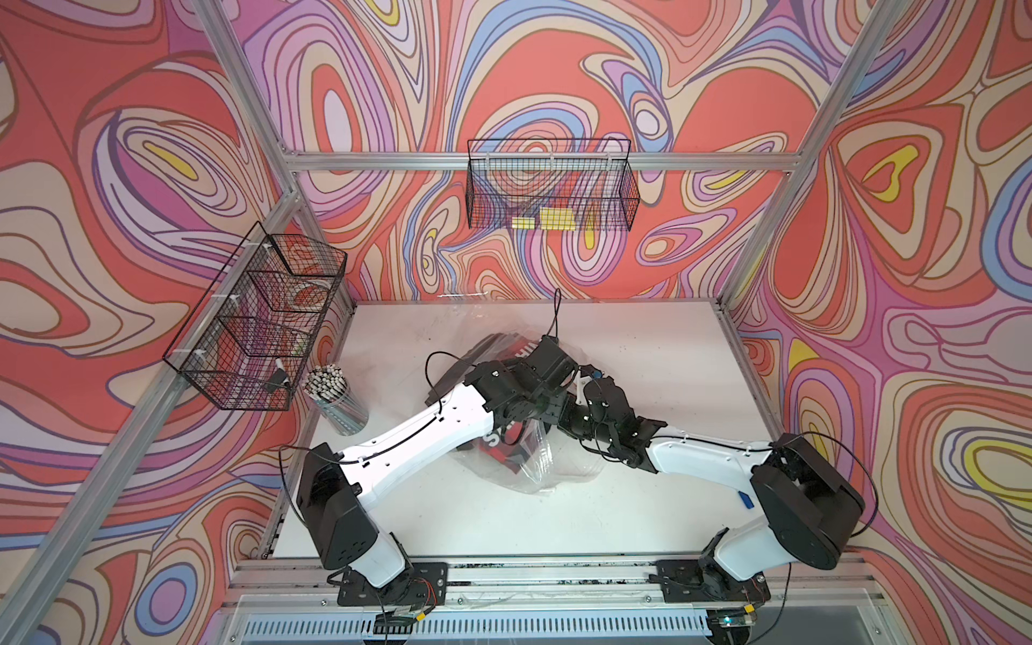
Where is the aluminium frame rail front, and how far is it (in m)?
(515, 601), 0.739 m
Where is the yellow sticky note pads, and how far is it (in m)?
(550, 220), 0.847 m
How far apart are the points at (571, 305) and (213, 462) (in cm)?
96.5
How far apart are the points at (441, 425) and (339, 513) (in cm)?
13.7
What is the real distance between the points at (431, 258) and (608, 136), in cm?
57.2
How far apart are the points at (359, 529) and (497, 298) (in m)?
0.91
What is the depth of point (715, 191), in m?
1.01
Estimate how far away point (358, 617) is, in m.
0.72
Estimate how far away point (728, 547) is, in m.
0.61
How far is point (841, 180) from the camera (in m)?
0.82
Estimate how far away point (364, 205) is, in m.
1.02
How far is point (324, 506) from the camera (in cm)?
45.2
